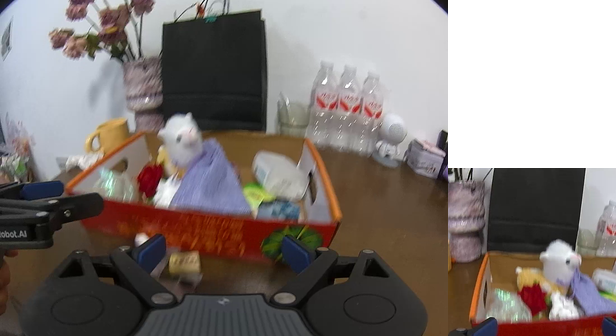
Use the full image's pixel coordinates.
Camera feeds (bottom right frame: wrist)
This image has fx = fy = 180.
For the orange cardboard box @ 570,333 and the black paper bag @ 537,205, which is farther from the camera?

The black paper bag.

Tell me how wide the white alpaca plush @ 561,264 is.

Roughly 6.4cm.

